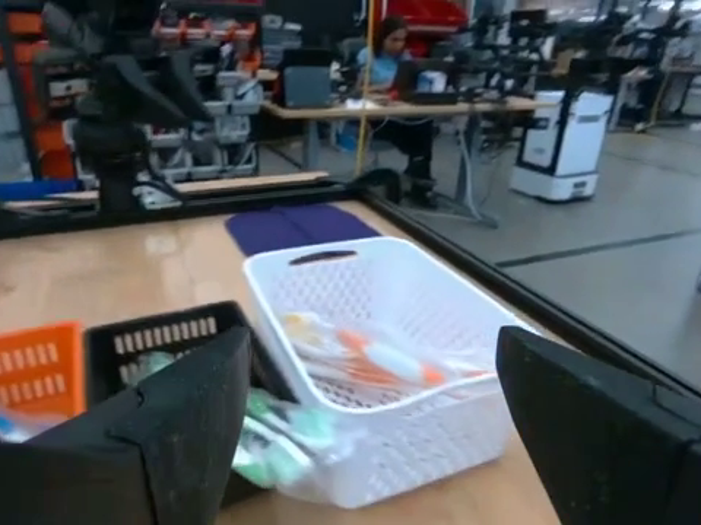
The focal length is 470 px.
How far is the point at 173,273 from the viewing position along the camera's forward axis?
52.5 centimetres

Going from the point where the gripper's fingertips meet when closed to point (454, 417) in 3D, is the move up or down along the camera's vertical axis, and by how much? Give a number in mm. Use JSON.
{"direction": "down", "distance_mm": 65}

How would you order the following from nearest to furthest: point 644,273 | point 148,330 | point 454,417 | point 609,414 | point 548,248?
point 609,414 → point 454,417 → point 148,330 → point 644,273 → point 548,248

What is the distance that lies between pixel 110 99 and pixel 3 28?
229.7cm

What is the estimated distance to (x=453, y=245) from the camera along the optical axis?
0.590 metres

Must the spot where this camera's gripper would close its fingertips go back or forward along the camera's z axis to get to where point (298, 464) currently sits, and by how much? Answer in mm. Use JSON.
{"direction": "forward", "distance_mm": 108}

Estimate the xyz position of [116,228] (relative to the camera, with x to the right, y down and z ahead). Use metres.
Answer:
(-0.325, -0.048, 0.633)

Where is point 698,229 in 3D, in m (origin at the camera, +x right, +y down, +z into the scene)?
(2.308, -0.218, 3.213)

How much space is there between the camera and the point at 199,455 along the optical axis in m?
0.074

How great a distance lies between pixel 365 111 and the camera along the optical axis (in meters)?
2.251

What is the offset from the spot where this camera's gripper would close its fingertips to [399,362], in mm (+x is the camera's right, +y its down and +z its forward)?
(22, 37, 156)

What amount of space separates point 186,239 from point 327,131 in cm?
370.9

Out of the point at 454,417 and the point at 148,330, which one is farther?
the point at 148,330

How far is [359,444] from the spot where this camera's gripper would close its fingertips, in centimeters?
13.9

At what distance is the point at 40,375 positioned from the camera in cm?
32.0

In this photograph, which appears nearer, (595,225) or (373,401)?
(373,401)

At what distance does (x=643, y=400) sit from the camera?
70 mm

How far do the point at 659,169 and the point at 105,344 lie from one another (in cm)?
541.0

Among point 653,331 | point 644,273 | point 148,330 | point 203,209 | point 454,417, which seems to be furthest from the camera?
point 644,273

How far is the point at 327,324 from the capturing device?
38.7 cm

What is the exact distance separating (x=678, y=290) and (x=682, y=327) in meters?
0.388

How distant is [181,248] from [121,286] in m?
0.109

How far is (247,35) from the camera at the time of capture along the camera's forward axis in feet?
6.895

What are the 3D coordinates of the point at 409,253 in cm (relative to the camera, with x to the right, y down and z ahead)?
(5.0, -0.8, 40.3)

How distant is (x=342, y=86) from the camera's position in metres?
2.709

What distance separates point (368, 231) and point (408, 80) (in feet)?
7.950

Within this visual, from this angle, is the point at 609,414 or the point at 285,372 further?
the point at 285,372
